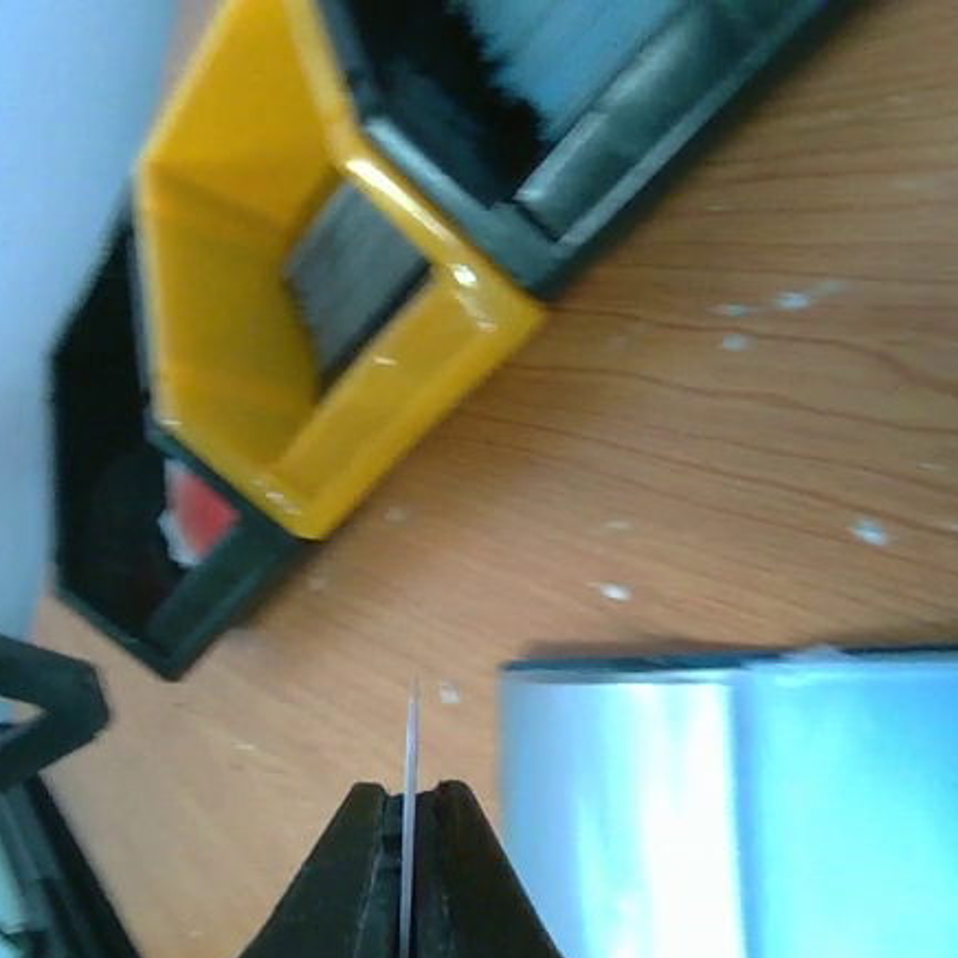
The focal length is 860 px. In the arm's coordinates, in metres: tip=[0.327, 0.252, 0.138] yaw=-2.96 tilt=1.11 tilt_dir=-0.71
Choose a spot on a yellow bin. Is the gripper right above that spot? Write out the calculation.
Yellow bin: at (258, 137)
Where the gripper would land: (897, 796)
Error right in the picture ≈ -0.184 m
Error up in the picture ≈ 0.253 m
Picture right, in the arm's axes = (cos(yaw), sin(yaw)) = (cos(-2.96), sin(-2.96)) = (-0.984, -0.181)
Picture up, in the arm's axes = (-sin(yaw), cos(yaw)) = (0.181, -0.984)
Move = error right · picture right + error up · picture up = -0.184 · (-0.984, -0.181) + 0.253 · (0.181, -0.984) = (0.227, -0.216) m
Goal = tip + move = (0.327, 0.252) + (0.227, -0.216) = (0.554, 0.036) m
Distance to move = √(0.227² + (-0.216)²) = 0.313 m
Lined up (within 0.02 m)? 0.313 ≥ 0.02, so no
